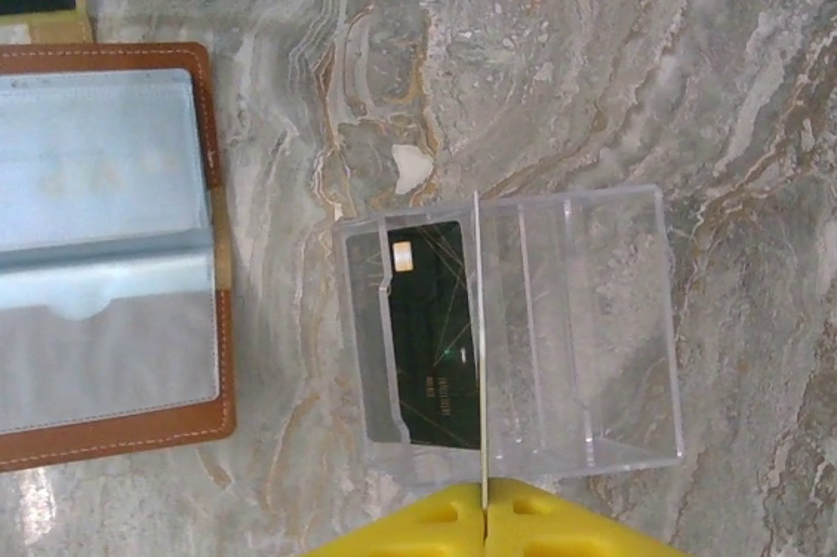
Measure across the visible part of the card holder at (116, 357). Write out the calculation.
Real span ≈ 15.3 cm
Edges: (109, 46), (117, 452)
Span in the image = √((117 − 109)² + (452 − 46)²) = 406 px
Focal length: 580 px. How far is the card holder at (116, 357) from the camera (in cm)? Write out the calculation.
Distance = focal length × real span / span in the image = 580 × 15.3 / 406 = 21.9 cm
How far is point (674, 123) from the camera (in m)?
0.28
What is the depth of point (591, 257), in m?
0.27
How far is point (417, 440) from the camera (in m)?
0.23
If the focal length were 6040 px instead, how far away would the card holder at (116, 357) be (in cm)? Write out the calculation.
Distance = focal length × real span / span in the image = 6040 × 15.3 / 406 = 227.6 cm
